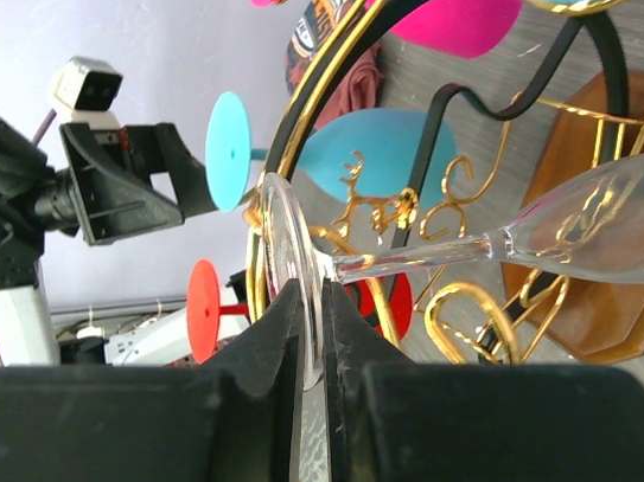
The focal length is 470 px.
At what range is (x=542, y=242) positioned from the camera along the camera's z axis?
0.170 m

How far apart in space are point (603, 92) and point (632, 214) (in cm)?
22.0

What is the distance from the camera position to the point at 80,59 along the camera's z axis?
398mm

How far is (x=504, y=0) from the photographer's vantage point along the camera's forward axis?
295 millimetres

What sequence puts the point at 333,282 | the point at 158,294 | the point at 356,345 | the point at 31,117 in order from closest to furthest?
the point at 356,345, the point at 333,282, the point at 31,117, the point at 158,294

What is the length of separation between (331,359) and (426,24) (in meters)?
0.282

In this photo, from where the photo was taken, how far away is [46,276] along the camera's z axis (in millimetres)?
859

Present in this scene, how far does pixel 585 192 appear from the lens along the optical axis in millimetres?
174

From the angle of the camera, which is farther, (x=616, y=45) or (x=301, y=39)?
(x=301, y=39)

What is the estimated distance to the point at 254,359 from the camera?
0.082 meters

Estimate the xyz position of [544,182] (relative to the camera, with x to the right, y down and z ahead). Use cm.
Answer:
(18.8, -4.9, 39.0)

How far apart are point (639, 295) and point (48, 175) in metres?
0.505

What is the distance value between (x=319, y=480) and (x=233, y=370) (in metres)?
0.806

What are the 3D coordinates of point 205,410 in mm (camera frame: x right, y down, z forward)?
(-9, 14, 38)

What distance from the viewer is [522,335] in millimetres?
429

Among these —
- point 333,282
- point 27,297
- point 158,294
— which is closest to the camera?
point 333,282

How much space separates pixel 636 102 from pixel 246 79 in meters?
0.637

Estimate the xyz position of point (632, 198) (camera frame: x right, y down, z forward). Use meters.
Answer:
(0.115, -0.016, 0.171)

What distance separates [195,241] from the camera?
960mm

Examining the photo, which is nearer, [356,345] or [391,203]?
[356,345]

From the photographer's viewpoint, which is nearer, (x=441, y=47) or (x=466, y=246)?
(x=466, y=246)

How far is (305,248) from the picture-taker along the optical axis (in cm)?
14.5

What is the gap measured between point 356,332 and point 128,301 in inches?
38.01
